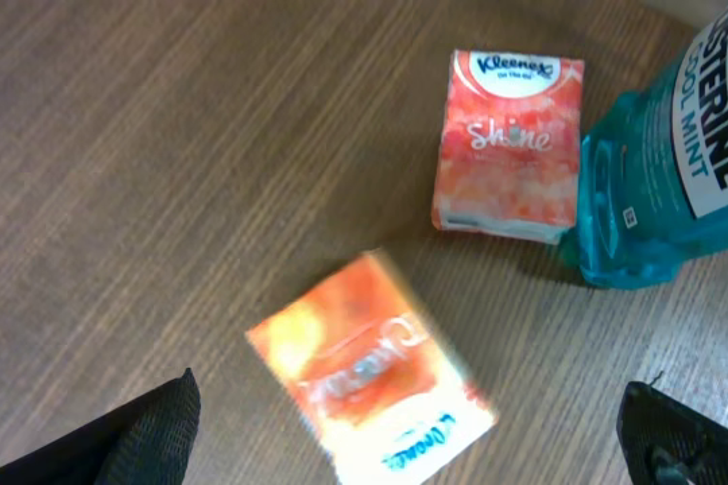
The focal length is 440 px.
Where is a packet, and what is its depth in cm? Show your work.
Position in the image: (510, 150)
Endpoints: (501, 235), (523, 56)
Size in the image = √((523 − 501)² + (235 − 56)²) = 180 px
Actual size ≈ 7.2 cm
Distance = focal length × actual size ÷ size in the image = 440 × 7.2 ÷ 180 = 17.6 cm
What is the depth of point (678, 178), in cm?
12.0
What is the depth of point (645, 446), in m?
0.085
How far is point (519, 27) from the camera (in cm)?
21.5
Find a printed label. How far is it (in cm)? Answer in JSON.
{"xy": [719, 159], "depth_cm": 10.6}
